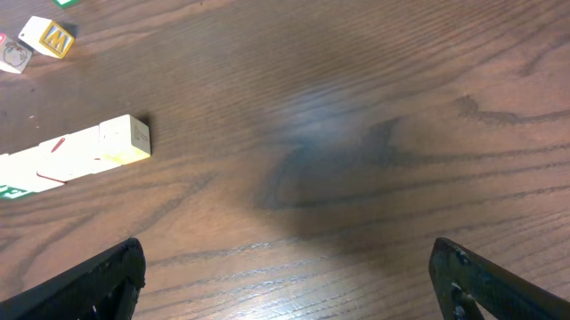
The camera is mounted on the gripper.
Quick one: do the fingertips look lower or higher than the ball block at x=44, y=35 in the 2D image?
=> lower
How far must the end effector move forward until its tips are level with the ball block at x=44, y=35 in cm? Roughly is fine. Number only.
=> 26
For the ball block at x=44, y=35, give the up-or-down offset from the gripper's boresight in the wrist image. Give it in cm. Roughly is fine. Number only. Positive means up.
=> 6
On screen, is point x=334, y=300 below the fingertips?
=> yes
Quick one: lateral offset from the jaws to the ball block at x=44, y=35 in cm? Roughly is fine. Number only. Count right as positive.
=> -25
